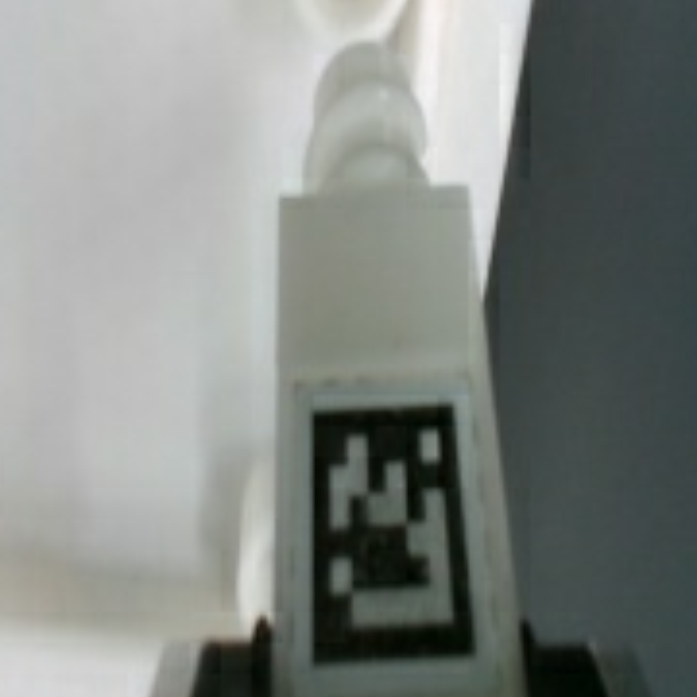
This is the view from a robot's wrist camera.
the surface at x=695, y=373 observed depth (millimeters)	216
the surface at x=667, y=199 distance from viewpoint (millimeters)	199
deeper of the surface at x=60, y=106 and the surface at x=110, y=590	surface at x=110, y=590
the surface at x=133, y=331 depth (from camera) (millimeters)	193
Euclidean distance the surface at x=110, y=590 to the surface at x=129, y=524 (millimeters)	14
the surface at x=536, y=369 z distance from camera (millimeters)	212
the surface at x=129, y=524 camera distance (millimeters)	210
